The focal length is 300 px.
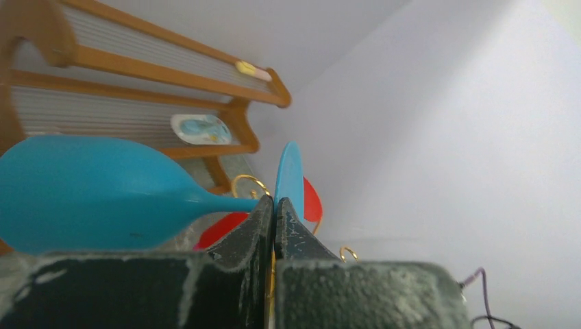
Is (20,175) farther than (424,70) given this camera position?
No

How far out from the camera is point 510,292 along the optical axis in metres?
0.73

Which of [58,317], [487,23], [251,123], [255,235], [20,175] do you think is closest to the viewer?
[58,317]

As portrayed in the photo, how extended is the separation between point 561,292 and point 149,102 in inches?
39.07

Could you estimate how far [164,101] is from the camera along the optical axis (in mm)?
568

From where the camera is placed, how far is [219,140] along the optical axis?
2.086 ft

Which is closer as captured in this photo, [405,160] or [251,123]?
[405,160]

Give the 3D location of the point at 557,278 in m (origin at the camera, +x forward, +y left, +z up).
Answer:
(0.684, -0.625, -0.262)

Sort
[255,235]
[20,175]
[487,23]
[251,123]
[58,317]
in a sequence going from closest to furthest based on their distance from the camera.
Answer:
1. [58,317]
2. [255,235]
3. [20,175]
4. [487,23]
5. [251,123]

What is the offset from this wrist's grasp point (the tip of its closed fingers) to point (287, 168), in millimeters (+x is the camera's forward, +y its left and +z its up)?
(9, -5, 16)

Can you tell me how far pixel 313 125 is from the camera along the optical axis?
92.3 centimetres

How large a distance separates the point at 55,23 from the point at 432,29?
2.597 ft

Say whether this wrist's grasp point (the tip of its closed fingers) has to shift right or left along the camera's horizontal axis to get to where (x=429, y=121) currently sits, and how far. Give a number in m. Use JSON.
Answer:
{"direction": "right", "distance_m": 0.375}

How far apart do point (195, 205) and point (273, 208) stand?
0.07 m

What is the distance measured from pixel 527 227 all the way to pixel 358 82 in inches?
22.01

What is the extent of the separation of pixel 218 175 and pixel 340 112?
1.305 ft

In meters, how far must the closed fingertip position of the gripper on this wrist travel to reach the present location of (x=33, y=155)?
0.13

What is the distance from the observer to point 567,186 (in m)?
0.66

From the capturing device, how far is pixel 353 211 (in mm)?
889

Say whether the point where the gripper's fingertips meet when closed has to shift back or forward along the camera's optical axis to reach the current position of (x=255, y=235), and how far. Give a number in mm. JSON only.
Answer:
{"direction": "back", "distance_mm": 57}

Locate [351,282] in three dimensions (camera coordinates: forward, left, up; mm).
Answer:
(33, -7, -13)

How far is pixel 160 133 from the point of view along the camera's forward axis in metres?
0.57

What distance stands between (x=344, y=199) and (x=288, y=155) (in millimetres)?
762

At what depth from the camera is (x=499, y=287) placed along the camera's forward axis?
2.417ft

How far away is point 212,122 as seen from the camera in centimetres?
64.2

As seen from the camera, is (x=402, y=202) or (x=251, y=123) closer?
(x=402, y=202)

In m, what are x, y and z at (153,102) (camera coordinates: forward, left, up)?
(0.549, 0.255, 0.119)
